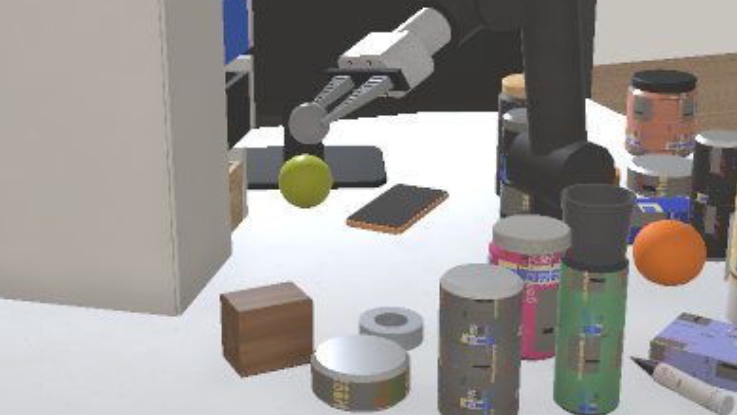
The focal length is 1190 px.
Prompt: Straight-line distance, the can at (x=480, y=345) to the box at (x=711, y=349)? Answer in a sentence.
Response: In the real scene, the can at (x=480, y=345) and the box at (x=711, y=349) are separated by 0.24 m, point to point.

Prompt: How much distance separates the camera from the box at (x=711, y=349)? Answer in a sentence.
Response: Relative to the camera, the box at (x=711, y=349) sits at a depth of 1.07 m.

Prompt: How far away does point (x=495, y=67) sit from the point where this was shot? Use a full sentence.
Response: The distance from the camera to point (x=495, y=67) comes out to 1.60 m.

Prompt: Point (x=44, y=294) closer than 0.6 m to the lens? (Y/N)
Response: N

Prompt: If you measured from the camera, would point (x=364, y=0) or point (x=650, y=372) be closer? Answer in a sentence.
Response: Of the two, point (x=364, y=0) and point (x=650, y=372), the one nearest the camera is point (x=650, y=372).

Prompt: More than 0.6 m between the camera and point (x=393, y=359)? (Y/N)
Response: Y

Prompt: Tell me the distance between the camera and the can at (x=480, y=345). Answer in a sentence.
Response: The estimated depth of the can at (x=480, y=345) from the camera is 0.96 m.

